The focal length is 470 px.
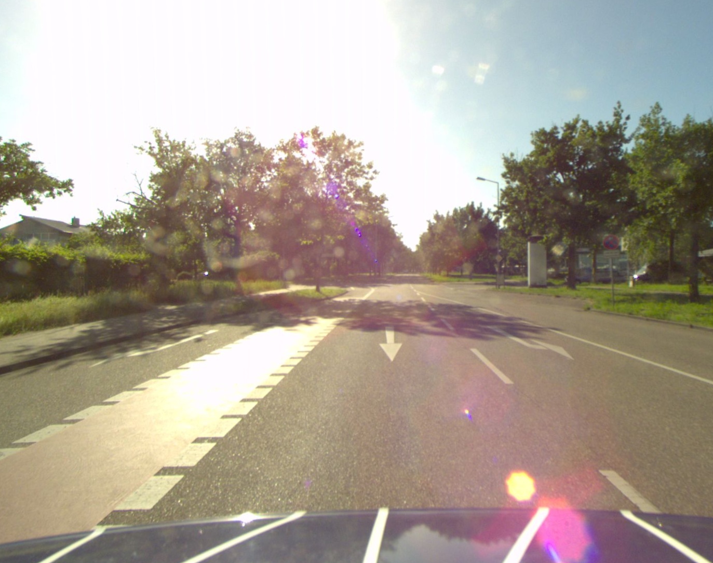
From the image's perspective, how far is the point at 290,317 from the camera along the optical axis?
17967 mm

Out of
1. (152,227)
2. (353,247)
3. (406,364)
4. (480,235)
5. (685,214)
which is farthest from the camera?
(353,247)

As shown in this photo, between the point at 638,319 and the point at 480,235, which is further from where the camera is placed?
the point at 480,235

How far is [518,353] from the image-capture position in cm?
955

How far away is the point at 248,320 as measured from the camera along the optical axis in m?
17.2

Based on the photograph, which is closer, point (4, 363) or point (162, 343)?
point (4, 363)

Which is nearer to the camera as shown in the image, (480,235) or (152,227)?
(152,227)

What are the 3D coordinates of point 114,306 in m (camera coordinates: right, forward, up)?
(-8.38, 17.20, -0.87)

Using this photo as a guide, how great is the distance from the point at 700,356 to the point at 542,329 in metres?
4.40

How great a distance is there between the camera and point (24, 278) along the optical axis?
1880 centimetres

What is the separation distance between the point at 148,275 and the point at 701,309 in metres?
27.7

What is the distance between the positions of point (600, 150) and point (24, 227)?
7079 centimetres

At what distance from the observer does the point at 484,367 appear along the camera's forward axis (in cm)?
823

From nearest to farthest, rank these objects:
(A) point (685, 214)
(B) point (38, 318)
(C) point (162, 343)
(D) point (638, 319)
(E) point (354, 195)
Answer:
1. (C) point (162, 343)
2. (B) point (38, 318)
3. (D) point (638, 319)
4. (A) point (685, 214)
5. (E) point (354, 195)

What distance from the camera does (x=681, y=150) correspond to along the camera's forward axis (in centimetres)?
1647

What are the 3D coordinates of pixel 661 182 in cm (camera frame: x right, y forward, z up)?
(1154, 1697, 373)

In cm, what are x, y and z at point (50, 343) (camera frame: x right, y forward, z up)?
(-719, 1174, -146)

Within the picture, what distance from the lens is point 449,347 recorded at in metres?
10.3

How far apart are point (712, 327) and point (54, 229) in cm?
7382

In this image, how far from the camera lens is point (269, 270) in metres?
57.7

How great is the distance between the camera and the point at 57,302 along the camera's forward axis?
17322 mm

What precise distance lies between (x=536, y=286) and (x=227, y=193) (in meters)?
26.3

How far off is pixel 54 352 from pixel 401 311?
12.1 m
